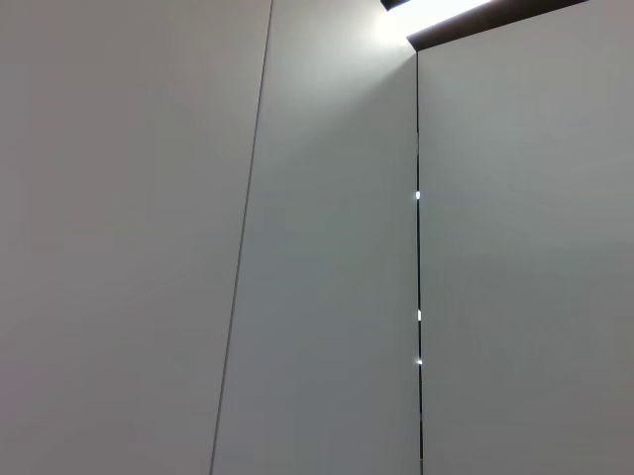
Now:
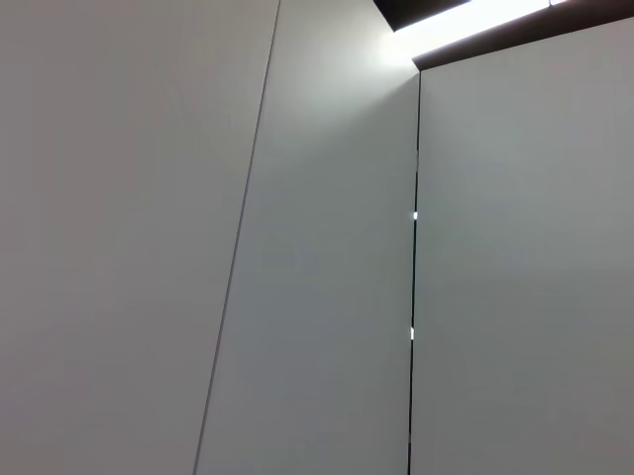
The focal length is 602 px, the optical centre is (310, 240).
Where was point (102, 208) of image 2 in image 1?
[108, 210]
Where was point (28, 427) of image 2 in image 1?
[48, 431]
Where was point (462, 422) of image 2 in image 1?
[473, 400]
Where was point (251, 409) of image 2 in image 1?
[265, 399]
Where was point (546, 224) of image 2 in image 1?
[549, 200]
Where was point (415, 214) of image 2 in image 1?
[418, 193]
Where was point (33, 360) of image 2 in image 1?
[49, 365]
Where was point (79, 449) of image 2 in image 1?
[100, 449]
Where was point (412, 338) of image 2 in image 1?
[419, 320]
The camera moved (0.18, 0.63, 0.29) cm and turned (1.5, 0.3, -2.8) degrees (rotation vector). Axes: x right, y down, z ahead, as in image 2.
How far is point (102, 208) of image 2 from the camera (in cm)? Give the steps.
Same point in image 1: (108, 210)
Lens distortion: small
With the camera's turn undone = (108, 210) rotated by (-1.5, -0.3, 2.8) degrees = (106, 216)
Parallax in y = 216 - 208 = 8 px, too small to triangulate
Depth ≈ 43.2 cm
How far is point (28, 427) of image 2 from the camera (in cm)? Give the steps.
Same point in image 1: (48, 431)
Lens distortion: small
With the camera's turn undone = (48, 431) rotated by (-1.5, -0.3, 2.8) degrees = (32, 436)
Parallax in y = 436 - 427 = 9 px, too small to triangulate
Depth ≈ 36.3 cm
